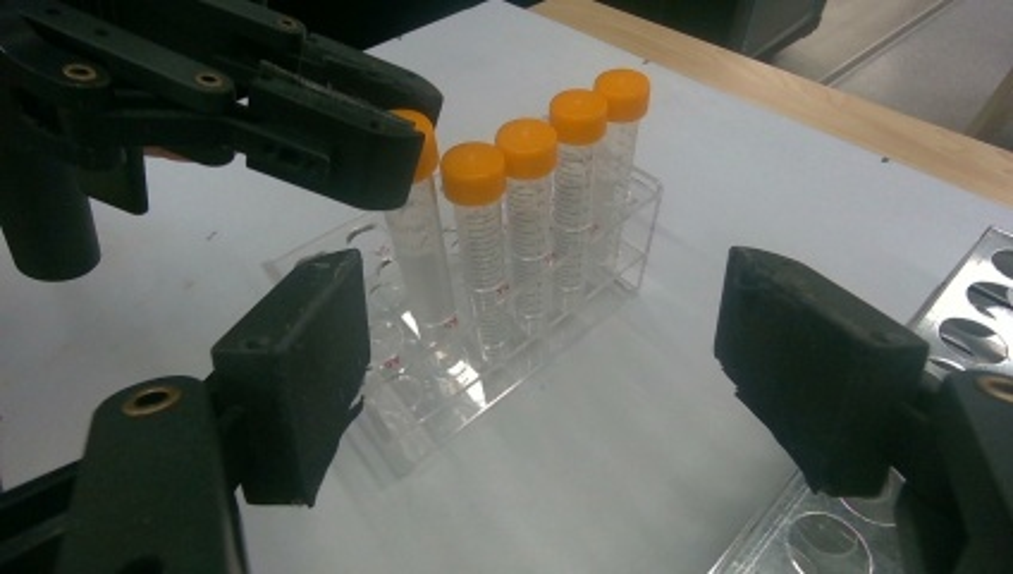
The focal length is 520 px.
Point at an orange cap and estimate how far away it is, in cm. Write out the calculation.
Pixel: (526, 137)
Edge pixels: (500, 148), (555, 148)
Apparent size = 555 − 500 = 55 px
True size ≈ 1.8 cm
Distance from the camera = focal length × true size / apparent size = 520 × 1.8 / 55 = 17.0 cm
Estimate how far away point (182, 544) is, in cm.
4.7
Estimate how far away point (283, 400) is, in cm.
7.0
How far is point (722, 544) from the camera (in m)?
0.199
